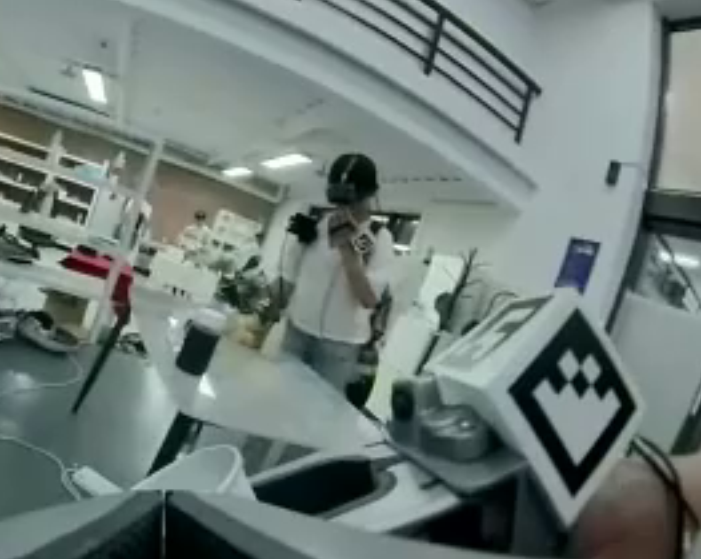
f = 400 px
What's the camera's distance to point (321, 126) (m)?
In camera coordinates, point (321, 126) has a depth of 4.317 m.
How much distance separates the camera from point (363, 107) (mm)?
Point (363, 107) appears at a camera distance of 3162 mm.
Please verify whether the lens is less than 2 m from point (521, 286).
No
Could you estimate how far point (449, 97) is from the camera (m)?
Looking through the camera, point (449, 97) is about 3.486 m away.
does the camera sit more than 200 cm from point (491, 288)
Yes
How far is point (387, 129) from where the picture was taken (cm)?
Point (387, 129) has a depth from the camera of 358.2 cm.
